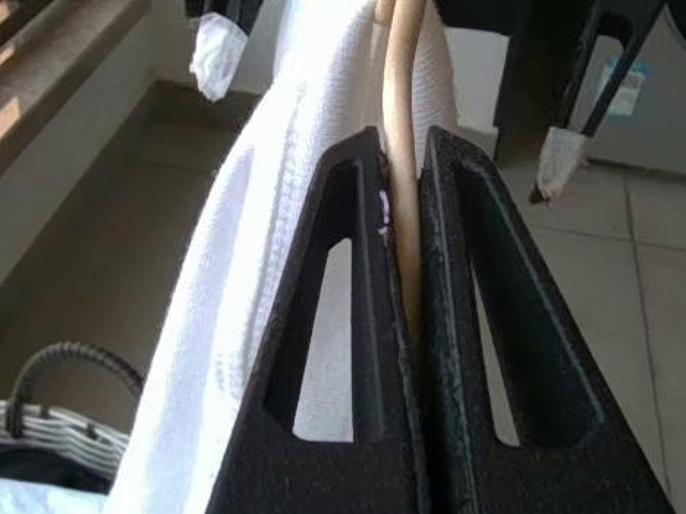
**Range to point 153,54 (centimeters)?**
158.8cm

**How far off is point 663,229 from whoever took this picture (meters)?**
1.551m

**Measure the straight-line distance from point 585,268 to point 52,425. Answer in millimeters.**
964mm

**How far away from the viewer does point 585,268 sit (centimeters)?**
145.4cm

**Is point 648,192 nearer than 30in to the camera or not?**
nope

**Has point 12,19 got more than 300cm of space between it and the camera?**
nope

